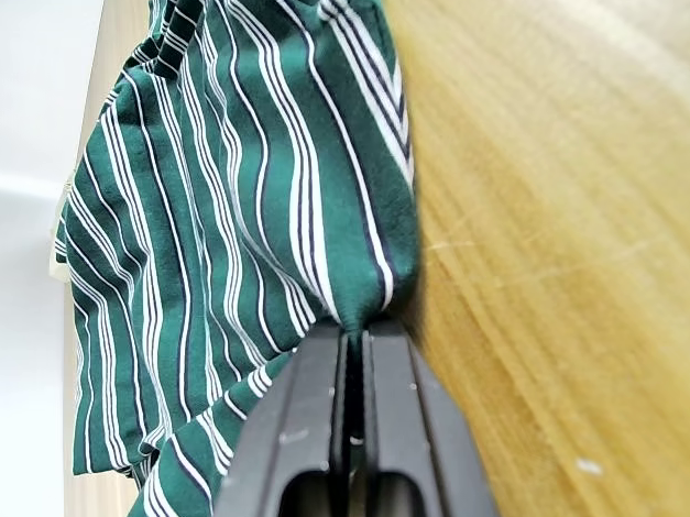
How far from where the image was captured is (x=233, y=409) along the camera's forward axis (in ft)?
0.384

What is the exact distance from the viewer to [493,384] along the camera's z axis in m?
0.077

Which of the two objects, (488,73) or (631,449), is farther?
(488,73)

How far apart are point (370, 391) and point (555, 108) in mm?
73

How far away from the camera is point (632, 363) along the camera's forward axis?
0.061 meters

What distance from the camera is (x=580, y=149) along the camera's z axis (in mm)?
71

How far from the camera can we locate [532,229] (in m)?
0.076

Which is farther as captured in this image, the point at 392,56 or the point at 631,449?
the point at 392,56

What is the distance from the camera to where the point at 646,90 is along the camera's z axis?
6.4 centimetres

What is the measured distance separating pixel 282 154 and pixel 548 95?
0.074m

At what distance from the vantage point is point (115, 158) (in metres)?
0.236

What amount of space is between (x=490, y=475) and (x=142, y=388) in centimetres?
21.1

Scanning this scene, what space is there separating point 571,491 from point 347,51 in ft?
0.402

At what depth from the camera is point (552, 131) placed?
0.075 m

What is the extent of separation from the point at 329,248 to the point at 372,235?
0.012m

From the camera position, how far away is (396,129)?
9.1cm

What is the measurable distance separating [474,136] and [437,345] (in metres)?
0.055

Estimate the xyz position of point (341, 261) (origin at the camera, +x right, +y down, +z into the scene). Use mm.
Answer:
(-1, 1, 88)

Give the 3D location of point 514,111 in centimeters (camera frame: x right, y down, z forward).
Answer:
(4.0, -3.5, 8.1)

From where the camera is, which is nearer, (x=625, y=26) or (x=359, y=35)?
(x=625, y=26)

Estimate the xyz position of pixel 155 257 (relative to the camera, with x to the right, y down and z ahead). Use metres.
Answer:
(-0.125, 0.000, 0.223)
